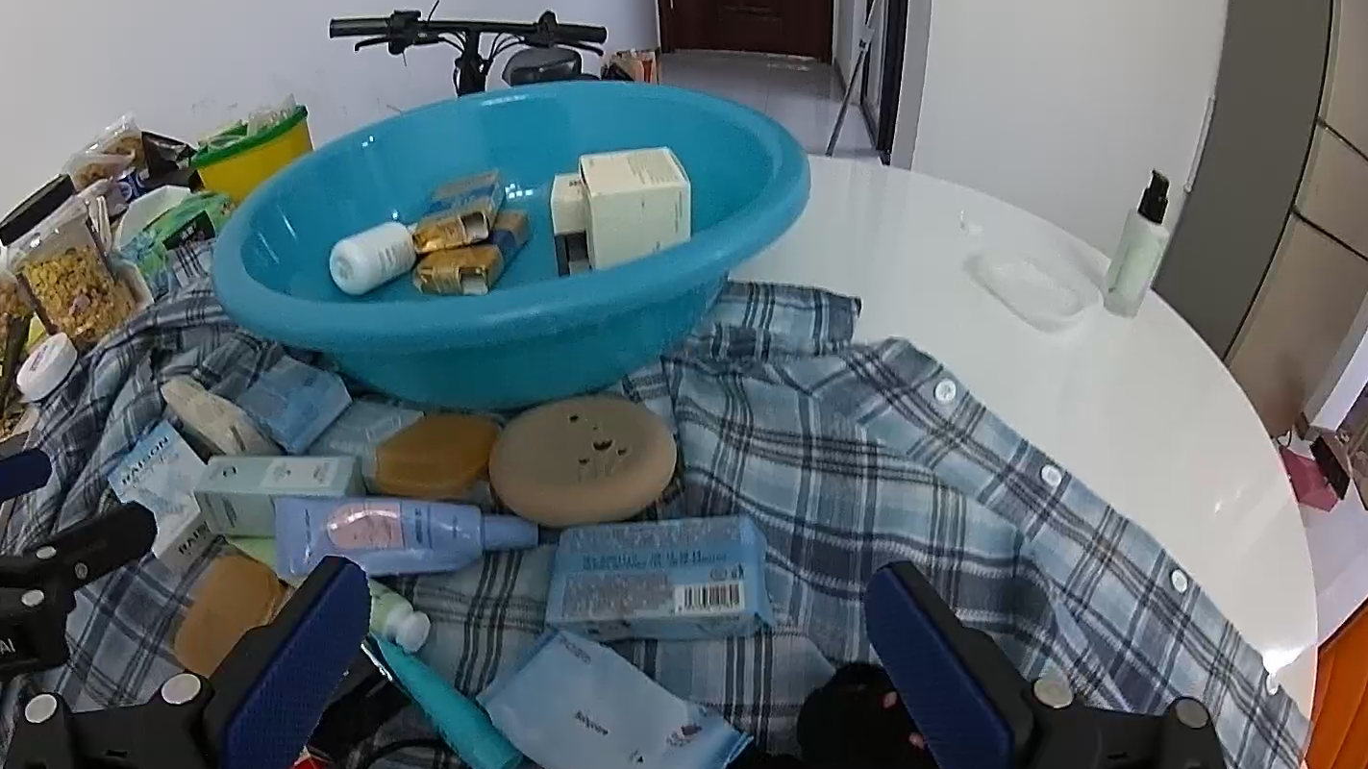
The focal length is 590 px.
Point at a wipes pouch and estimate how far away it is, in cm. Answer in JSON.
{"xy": [616, 722], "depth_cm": 16.2}
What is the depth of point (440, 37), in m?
0.804
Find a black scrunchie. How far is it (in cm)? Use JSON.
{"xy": [857, 751], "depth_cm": 13.8}
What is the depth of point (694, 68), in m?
3.396
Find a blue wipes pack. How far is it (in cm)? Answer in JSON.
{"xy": [655, 582], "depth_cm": 20.1}
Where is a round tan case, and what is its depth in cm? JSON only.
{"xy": [583, 458], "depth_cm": 25.2}
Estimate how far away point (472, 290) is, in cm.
37.7
